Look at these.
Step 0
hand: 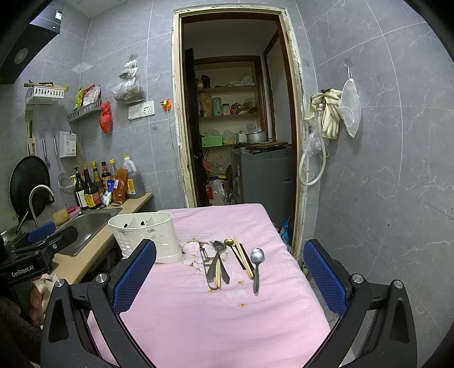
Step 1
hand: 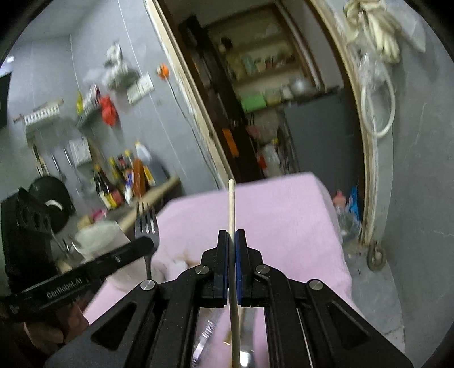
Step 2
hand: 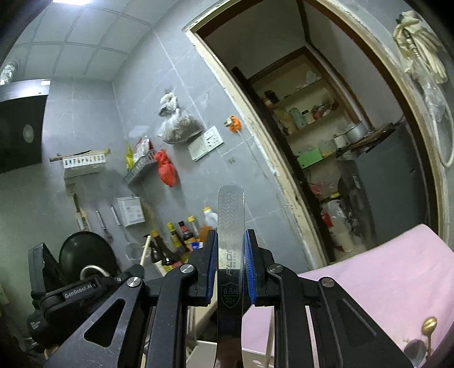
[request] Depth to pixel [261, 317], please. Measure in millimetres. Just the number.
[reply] 292
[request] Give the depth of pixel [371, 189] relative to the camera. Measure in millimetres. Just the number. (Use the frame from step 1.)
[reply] 653
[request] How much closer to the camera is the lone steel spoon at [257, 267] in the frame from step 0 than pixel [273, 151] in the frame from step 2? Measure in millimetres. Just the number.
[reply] 266
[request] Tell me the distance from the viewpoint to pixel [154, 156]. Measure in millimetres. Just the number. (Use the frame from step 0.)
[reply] 946
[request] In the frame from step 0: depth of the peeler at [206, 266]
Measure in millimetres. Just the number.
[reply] 404
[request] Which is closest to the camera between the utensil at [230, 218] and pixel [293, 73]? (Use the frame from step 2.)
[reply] utensil at [230, 218]
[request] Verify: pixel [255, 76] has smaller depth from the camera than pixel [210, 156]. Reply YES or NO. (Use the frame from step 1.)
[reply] NO
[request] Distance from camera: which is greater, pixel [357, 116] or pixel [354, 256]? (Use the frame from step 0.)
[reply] pixel [354, 256]
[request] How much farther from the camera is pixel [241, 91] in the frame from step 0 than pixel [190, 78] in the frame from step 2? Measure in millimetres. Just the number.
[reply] 1354
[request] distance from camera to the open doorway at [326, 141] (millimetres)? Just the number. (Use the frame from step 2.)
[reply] 1642
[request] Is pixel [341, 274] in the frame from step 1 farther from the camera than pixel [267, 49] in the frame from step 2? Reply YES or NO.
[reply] NO
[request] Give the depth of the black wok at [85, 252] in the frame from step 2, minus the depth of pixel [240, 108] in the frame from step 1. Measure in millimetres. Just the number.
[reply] -1001
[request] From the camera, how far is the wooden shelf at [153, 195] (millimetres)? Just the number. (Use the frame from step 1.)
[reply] 744
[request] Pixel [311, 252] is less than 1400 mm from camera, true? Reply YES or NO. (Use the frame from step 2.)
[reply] YES
